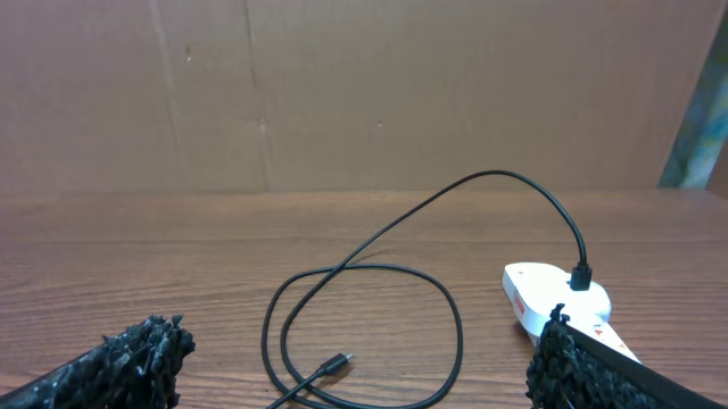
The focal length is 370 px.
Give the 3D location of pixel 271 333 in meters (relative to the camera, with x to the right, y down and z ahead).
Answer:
(-0.084, 0.122, 0.344)

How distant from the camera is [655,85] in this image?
1.808ft

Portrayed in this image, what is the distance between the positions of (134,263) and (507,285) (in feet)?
1.433

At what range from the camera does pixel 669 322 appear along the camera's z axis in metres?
0.345

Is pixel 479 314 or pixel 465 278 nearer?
pixel 479 314

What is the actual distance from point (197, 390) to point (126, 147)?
49.4 cm

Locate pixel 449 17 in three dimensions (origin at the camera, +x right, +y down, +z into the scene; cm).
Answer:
(12.7, -26.6, 52.5)

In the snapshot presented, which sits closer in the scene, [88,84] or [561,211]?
[561,211]

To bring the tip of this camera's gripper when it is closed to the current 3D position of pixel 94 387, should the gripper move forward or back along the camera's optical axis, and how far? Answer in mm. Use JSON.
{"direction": "back", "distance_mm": 30}

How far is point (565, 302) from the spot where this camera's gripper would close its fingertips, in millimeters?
260

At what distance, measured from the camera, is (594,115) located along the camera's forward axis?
57.3cm

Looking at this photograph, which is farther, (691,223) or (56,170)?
(56,170)

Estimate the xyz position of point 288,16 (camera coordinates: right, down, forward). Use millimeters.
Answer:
(-105, -272, 534)

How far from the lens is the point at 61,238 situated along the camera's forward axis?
51.7cm

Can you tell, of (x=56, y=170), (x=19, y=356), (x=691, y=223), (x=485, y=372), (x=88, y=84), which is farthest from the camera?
(x=56, y=170)

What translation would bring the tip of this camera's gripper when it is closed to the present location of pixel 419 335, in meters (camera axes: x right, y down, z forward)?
(0.054, 0.087, 0.244)

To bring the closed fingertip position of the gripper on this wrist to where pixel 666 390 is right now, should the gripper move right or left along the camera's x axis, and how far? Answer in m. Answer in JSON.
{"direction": "right", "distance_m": 0.050}

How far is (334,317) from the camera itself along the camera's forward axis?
1.190 feet

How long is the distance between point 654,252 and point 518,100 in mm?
277

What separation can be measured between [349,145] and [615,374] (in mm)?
562

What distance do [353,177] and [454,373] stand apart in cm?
39.2

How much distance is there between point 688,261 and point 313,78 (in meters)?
0.545

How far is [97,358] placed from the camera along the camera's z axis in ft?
0.227

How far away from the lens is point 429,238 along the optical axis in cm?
49.3

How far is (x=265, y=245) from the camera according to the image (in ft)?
1.590

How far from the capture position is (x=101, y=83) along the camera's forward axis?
58.3 centimetres

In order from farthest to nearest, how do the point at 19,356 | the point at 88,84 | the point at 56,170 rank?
the point at 56,170, the point at 88,84, the point at 19,356
